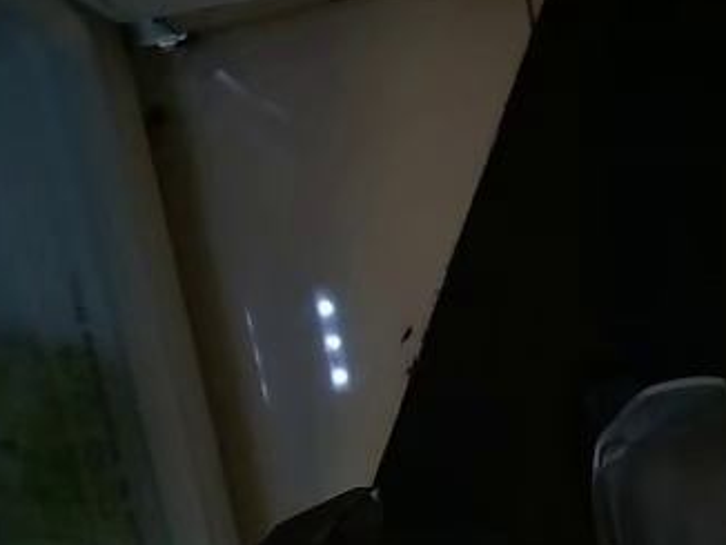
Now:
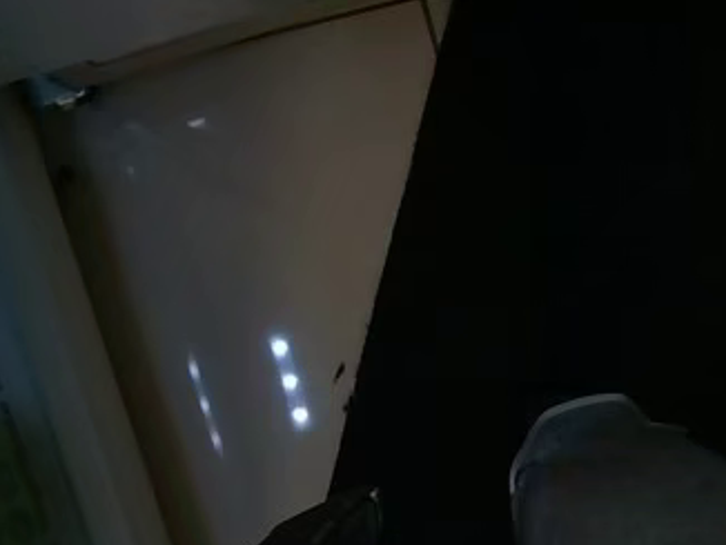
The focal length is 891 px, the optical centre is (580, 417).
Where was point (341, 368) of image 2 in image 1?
[409, 331]
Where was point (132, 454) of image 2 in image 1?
[199, 397]
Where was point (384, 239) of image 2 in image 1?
[463, 206]
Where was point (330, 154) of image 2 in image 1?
[418, 118]
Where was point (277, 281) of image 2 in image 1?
[354, 239]
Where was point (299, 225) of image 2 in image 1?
[381, 186]
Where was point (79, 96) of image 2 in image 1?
[180, 39]
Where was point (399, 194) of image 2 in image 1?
[482, 164]
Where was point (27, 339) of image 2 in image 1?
[113, 273]
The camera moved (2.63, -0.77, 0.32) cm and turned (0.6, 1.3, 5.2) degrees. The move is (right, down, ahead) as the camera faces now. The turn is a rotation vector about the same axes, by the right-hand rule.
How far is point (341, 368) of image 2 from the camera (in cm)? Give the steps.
Match in image 1: (409, 331)
Lens distortion: small
Corrected for the turn = (409, 331) rotated by (-0.6, -1.3, -5.2) degrees = (381, 357)
Disparity in x = 381 - 341 = 40 px
Pixels from centre = 381 - 580 = -199 px
Depth = (focal length · move right - pixels from centre · move ahead) / disparity = (891 · 2.63 - (-199) · 0.32) / 40 = (2343.33 - (-63.68)) / 40 = 2407.01 / 40 = 60.2 cm
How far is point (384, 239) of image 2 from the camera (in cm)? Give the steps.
Match in image 1: (463, 206)
Lens distortion: small
Corrected for the turn = (463, 206) rotated by (-0.6, -1.3, -5.2) degrees = (424, 227)
Disparity in x = 424 - 384 = 40 px
Pixels from centre = 424 - 580 = -156 px
Depth = (focal length · move right - pixels from centre · move ahead) / disparity = (891 · 2.63 - (-156) · 0.32) / 40 = (2343.33 - (-49.92)) / 40 = 2393.25 / 40 = 59.8 cm
